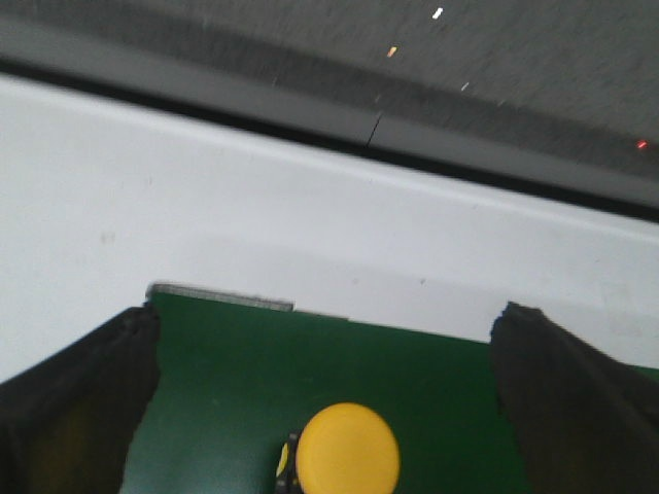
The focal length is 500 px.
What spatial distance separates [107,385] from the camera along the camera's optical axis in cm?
8.2

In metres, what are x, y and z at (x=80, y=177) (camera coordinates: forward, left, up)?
(0.366, 0.179, 0.034)

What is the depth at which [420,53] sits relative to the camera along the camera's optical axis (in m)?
0.350

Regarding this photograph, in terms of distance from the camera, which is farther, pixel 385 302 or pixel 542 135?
pixel 542 135

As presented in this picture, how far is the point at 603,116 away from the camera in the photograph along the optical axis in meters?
0.377

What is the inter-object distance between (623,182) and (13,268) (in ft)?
1.567

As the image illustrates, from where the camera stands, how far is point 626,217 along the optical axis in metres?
0.472

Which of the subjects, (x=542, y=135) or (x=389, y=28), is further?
(x=542, y=135)

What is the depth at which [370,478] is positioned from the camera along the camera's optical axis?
0.191 m

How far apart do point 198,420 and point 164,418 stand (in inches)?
0.61

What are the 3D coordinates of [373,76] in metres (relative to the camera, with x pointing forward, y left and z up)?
(0.362, -0.031, 0.105)

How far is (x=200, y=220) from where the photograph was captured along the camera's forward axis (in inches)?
14.55

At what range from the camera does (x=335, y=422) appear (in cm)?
20.5

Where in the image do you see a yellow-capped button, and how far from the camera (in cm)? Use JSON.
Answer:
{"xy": [348, 450], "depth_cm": 19.8}

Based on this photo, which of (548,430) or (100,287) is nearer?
(548,430)

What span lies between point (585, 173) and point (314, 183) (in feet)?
0.775

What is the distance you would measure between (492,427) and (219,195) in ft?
0.800

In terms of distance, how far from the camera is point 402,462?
251mm
